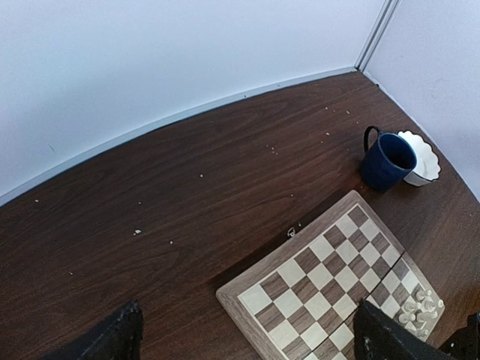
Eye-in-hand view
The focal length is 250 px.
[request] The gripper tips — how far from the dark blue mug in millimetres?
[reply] Approx. 399 mm.
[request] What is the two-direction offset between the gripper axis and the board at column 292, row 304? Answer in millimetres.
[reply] 57 mm right, 180 mm down.
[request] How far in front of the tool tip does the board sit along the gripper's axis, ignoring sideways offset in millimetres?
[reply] Approx. 153 mm.
